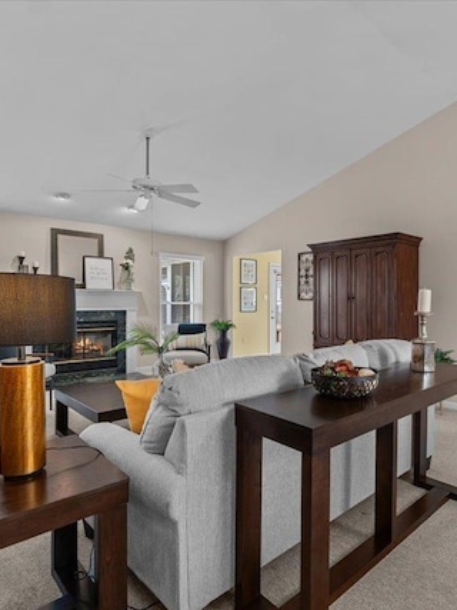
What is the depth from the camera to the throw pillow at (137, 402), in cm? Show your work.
Opposite edges: (138, 378), (138, 434)
Real size parallel to the image plane ≈ 28.3 cm
Size in the image = 434 − 378 = 56 px
Focal length ≈ 420 px
Depth = focal length × real size ÷ size in the image = 420 × 28.3 ÷ 56 = 212.2 cm
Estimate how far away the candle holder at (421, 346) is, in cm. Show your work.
Opposite edges: (425, 313), (422, 373)
Real size parallel to the image plane ≈ 36.1 cm
Size in the image = √((425 − 422)² + (373 − 313)²) = 60 px
Depth = focal length × real size ÷ size in the image = 420 × 36.1 ÷ 60 = 252.7 cm
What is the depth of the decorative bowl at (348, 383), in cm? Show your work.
Opposite edges: (311, 383), (378, 383)
Real size parallel to the image plane ≈ 29.4 cm
Size in the image = 378 − 311 = 67 px
Depth = focal length × real size ÷ size in the image = 420 × 29.4 ÷ 67 = 184.3 cm
